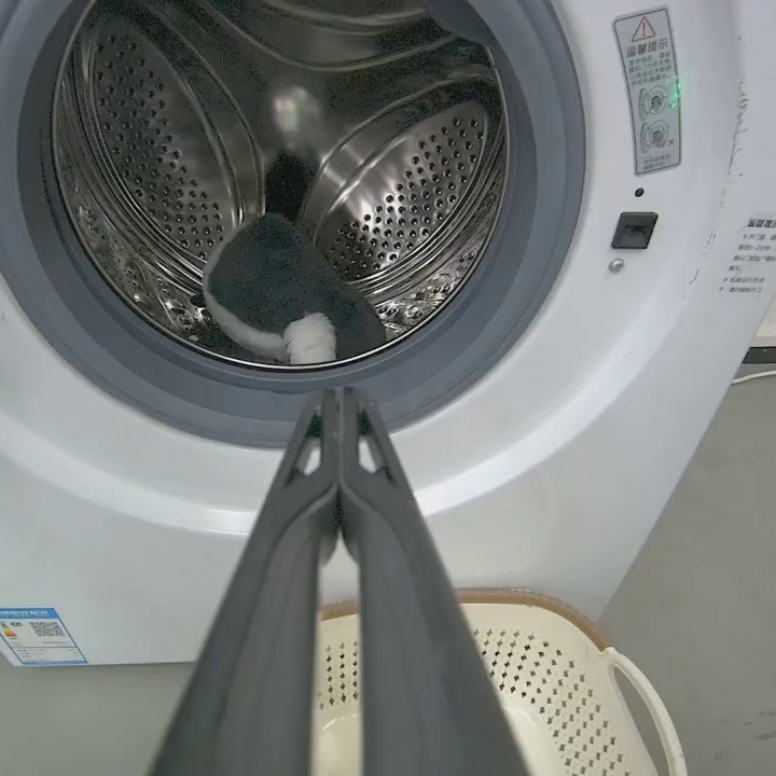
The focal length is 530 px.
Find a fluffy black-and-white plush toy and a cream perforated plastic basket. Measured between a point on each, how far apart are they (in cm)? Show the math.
Fluffy black-and-white plush toy: at (287, 308), depth ≈ 53.6 cm
Cream perforated plastic basket: at (555, 664), depth ≈ 46.8 cm
Offset across the image ≈ 41.3 cm
Depth offset = 53.6 − 46.8 = 6.8 cm
Straight-line distance = √(offset across the image² + depth offset²) = √(41.3² + 6.8²) = 41.9 cm
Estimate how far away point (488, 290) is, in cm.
34.7
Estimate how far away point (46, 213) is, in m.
0.320
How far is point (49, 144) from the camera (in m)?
0.297
